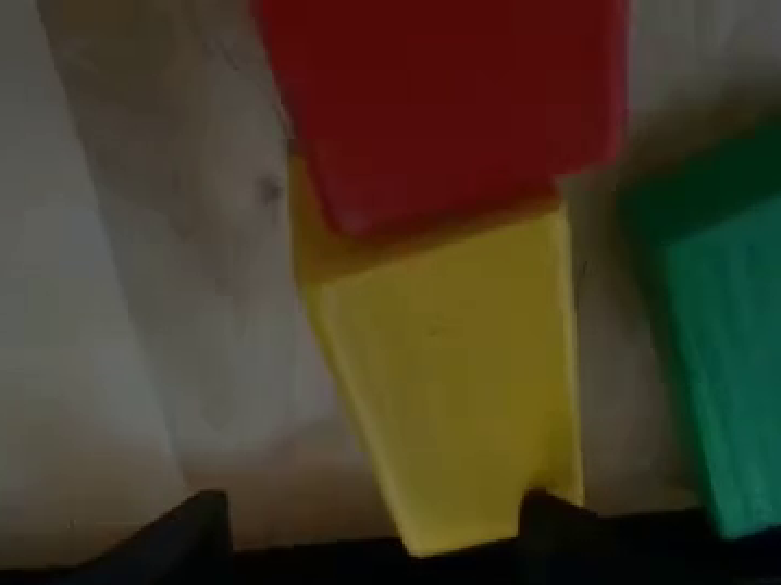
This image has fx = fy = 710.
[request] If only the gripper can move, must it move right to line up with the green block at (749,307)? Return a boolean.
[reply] true
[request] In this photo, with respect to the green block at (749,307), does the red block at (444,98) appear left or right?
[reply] left
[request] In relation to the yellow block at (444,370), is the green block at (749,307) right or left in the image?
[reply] right
